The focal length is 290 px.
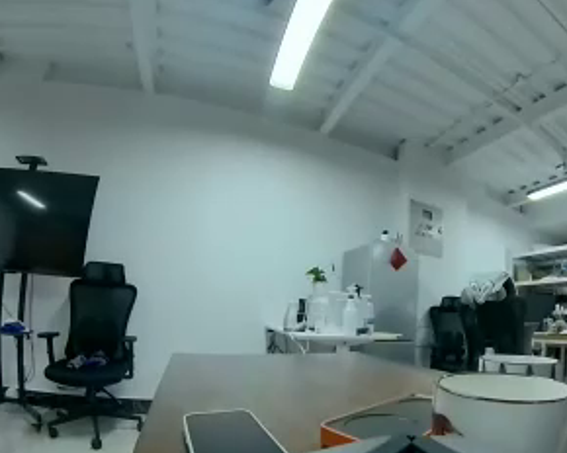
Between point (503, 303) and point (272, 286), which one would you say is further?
point (272, 286)

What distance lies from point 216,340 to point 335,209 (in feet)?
5.475

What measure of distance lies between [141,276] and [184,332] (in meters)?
0.577

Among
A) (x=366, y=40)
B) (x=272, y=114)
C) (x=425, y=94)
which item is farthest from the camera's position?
(x=272, y=114)

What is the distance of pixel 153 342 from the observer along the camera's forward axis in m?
2.407

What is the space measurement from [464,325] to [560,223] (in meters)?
3.134

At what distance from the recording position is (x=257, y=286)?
268.0 centimetres

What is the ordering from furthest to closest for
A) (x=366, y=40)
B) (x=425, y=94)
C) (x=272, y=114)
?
(x=272, y=114) > (x=425, y=94) > (x=366, y=40)

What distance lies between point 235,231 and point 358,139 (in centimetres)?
173.6

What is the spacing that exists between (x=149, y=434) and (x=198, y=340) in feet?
7.840

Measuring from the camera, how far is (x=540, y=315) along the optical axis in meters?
2.333

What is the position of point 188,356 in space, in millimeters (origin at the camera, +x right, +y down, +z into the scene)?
(-276, 337, 796)

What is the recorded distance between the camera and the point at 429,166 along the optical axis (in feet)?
11.114

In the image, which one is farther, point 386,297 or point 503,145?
point 503,145

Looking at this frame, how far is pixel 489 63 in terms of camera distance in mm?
1975

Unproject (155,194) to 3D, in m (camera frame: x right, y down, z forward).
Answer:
(-1.103, -0.294, 2.719)

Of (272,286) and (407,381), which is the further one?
(272,286)

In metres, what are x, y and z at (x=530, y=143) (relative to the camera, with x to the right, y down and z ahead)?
(2.628, -1.121, 2.588)

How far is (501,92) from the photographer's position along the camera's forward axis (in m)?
2.195

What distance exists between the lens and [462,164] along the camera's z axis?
11.274ft

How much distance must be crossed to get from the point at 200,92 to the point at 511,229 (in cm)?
436.5

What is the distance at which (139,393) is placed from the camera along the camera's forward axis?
2278 millimetres

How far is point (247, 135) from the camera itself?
10.040ft
